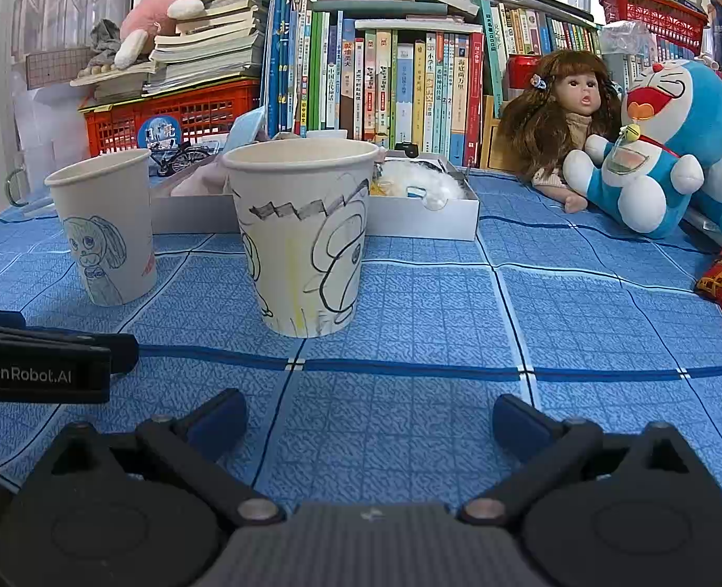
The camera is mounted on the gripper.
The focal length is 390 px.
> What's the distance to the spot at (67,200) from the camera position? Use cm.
Roughly 17.7 cm.
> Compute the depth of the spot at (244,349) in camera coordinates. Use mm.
The spot at (244,349) sits about 187 mm away.
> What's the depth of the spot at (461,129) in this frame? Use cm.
About 59.3 cm.
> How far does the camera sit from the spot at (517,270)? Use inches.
10.2 in.
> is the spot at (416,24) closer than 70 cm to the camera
Yep.
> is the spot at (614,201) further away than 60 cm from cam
Nope.
